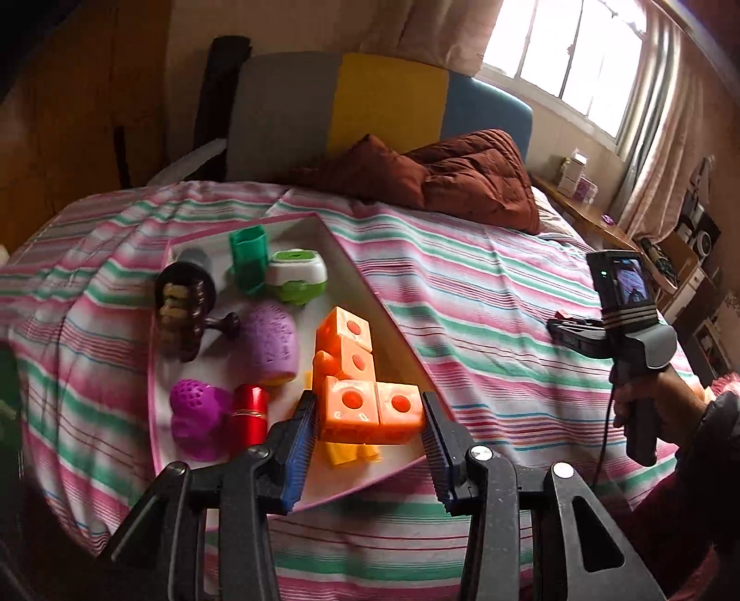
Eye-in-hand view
**Who's farther from the camera here, the point at x=242, y=438 or the white tray at x=370, y=296?
1. the point at x=242, y=438
2. the white tray at x=370, y=296**
2. the white tray at x=370, y=296

**Say the depth of the point at x=414, y=176.
1. 0.120 m
2. 0.435 m
3. 0.228 m
4. 0.063 m**
2. 0.435 m

**Report the depth value at the point at x=181, y=310.
1. 0.243 m
2. 0.354 m
3. 0.166 m**
3. 0.166 m

**How far off is the point at x=126, y=289 from whoever took this picture?
1. 0.059 m
2. 0.120 m
3. 0.029 m
4. 0.242 m**
4. 0.242 m

**In this photo, does the point at x=447, y=253 lie less than 0.2 m from the point the shot was taken from?
1. Yes
2. No**
2. No

**distance camera the point at x=399, y=368
1. 0.482 m
2. 1.049 m
3. 2.284 m
4. 0.221 m**
4. 0.221 m

